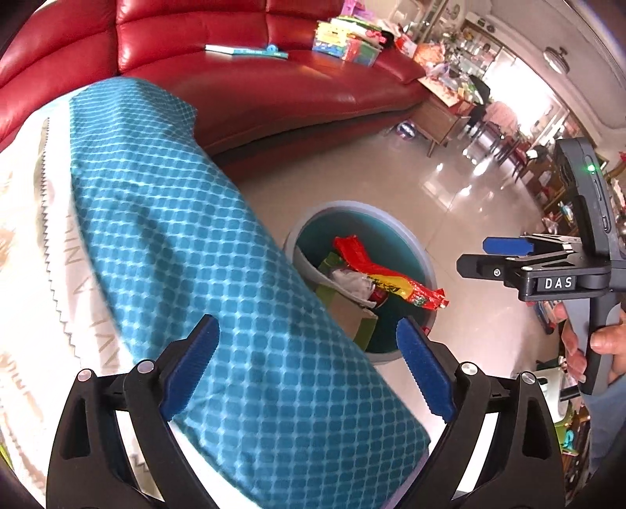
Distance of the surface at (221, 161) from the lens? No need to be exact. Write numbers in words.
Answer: Fifty-six centimetres
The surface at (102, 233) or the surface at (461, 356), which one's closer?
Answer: The surface at (102, 233)
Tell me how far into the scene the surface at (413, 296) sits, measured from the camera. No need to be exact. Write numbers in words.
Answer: Twenty-eight centimetres
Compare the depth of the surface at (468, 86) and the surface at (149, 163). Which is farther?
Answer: The surface at (468, 86)
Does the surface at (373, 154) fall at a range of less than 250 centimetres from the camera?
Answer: Yes
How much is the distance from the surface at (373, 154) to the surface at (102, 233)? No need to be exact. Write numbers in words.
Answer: One hundred thirty-eight centimetres
